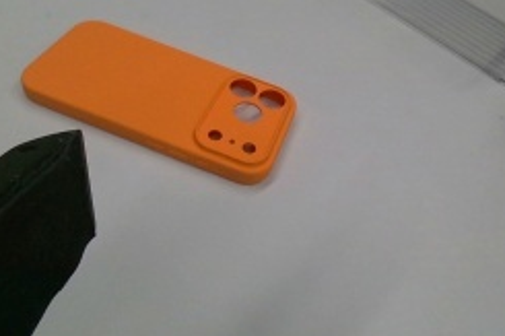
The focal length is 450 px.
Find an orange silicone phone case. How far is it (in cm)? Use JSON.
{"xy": [203, 112], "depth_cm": 25.7}
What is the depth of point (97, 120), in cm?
24.4
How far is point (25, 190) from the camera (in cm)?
7.0
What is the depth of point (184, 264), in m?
0.209
